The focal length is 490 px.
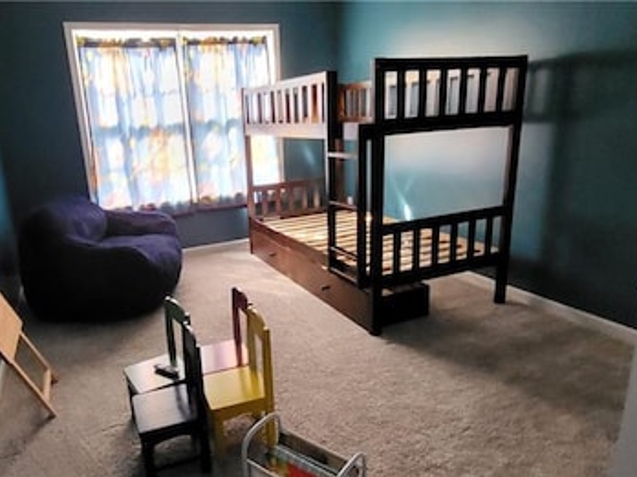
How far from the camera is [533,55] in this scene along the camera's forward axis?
297cm

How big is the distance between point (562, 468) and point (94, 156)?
363 centimetres

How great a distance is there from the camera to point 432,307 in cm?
314

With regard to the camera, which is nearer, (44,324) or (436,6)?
(44,324)

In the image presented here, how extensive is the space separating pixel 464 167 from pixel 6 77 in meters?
3.39

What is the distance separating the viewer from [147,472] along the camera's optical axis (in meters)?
1.63

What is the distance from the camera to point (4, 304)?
2149 mm

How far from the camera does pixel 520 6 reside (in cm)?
297

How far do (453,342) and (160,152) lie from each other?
2.73 meters

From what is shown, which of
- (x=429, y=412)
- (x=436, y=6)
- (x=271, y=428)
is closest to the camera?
(x=271, y=428)

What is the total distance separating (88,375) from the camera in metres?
2.33

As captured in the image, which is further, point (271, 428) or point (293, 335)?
point (293, 335)

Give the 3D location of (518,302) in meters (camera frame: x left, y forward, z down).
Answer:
(-1.22, 3.26, 0.40)

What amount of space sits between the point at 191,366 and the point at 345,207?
4.67 feet

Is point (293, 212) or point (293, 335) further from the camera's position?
point (293, 212)

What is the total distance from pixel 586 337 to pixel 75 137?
3702mm

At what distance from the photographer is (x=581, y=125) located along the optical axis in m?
2.81

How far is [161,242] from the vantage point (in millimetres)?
3279

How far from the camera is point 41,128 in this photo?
3.56 m

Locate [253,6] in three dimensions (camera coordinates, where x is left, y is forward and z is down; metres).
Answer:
(0.56, 4.07, -1.96)

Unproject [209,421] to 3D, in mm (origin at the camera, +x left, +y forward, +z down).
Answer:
(432, 1862, 715)

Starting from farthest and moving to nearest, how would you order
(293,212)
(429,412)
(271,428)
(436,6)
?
(293,212), (436,6), (429,412), (271,428)

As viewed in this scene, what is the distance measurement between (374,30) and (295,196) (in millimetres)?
1501
